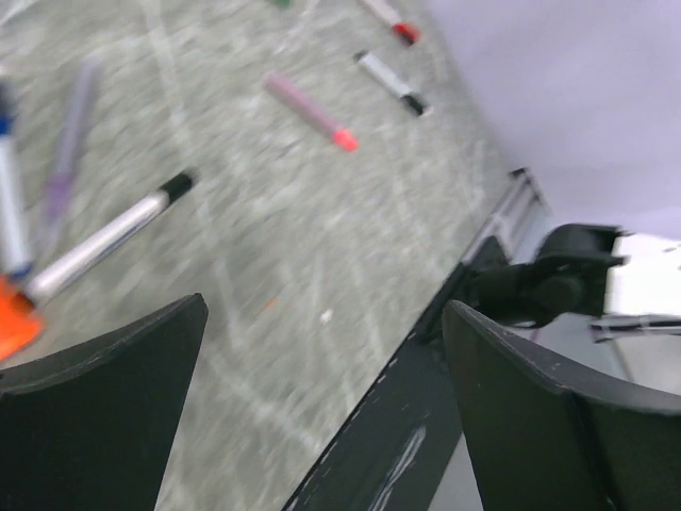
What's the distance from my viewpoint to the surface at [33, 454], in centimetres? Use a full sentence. The z-distance from the camera to the surface at [33, 454] is 6.8 centimetres.
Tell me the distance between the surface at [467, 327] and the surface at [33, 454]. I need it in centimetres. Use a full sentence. The distance from the surface at [467, 327] to the surface at [33, 454] is 10.2 centimetres.
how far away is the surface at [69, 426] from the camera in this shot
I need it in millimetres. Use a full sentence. In camera coordinates, the surface at [69, 426] has a depth of 76 millimetres.
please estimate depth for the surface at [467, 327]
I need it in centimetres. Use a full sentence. The surface at [467, 327] is at a depth of 11.9 centimetres.
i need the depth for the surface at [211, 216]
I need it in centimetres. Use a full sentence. From the lens, the surface at [211, 216] is about 29.0 centimetres away.
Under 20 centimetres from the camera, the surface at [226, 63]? no
